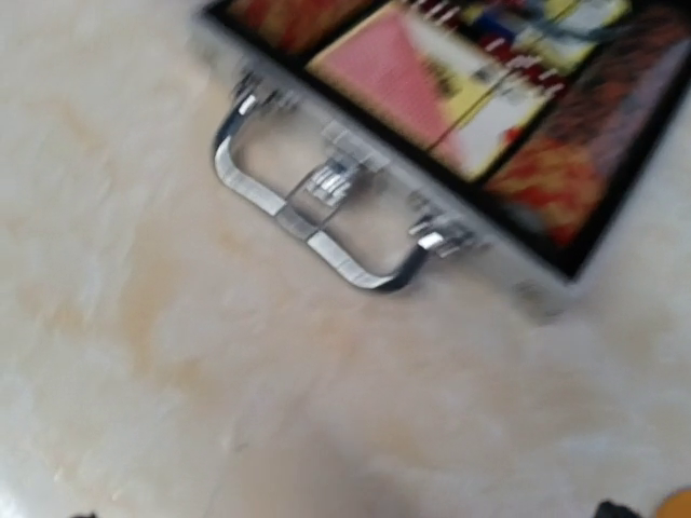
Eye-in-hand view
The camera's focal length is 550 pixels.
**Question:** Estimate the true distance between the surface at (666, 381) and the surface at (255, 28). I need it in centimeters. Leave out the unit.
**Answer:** 23.6

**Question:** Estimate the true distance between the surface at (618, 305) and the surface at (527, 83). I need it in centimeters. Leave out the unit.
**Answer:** 11.0

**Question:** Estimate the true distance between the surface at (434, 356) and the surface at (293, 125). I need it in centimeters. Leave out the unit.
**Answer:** 11.5

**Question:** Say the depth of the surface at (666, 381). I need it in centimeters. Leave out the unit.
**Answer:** 21.6

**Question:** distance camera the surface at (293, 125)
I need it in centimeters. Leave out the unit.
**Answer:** 23.6

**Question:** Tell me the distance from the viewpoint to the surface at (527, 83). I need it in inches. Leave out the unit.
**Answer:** 9.6

